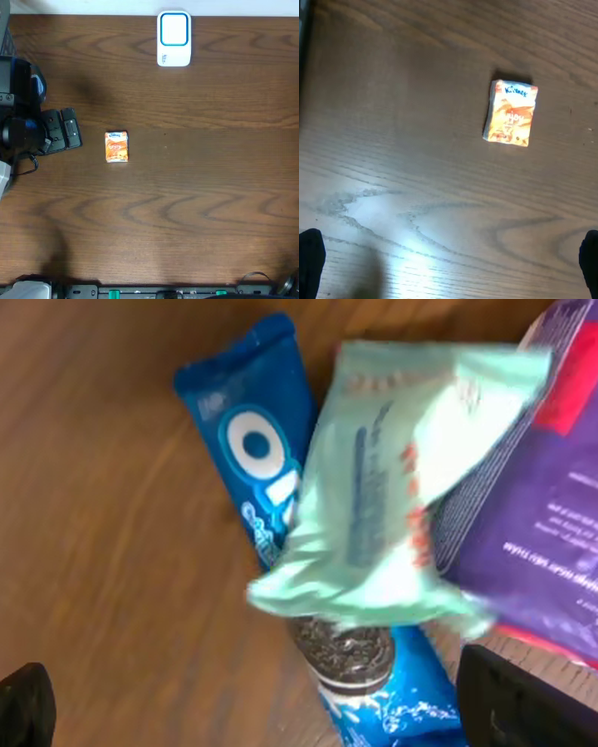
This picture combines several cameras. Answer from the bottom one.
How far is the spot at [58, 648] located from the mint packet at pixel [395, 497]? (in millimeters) 188
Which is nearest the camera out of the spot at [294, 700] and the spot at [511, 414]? spot at [511, 414]
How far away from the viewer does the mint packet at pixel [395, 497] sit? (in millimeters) 169
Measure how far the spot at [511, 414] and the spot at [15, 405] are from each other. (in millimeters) 232
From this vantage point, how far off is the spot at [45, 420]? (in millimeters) 236
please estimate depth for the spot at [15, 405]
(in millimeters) 238
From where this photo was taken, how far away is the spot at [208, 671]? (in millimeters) 232
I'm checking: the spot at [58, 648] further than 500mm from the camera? no
